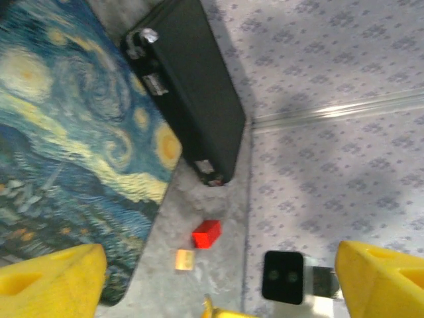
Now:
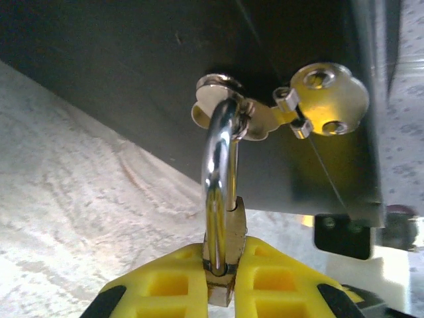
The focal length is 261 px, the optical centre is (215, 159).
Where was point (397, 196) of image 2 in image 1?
[286, 229]
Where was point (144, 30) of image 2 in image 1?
out of view
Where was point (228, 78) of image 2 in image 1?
out of view
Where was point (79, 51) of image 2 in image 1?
out of view
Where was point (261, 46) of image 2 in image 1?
out of view
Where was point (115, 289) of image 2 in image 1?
on the gripper
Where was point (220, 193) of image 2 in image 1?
out of view
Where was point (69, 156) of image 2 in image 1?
out of view
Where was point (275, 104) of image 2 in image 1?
out of view
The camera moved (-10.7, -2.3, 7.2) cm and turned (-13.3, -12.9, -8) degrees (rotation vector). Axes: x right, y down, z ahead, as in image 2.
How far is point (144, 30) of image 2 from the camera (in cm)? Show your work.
Match in image 1: out of view, so can't triangulate
Estimated depth: about 5.9 cm
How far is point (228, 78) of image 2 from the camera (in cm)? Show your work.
Match in image 1: out of view, so can't triangulate
Estimated depth: about 6.3 cm
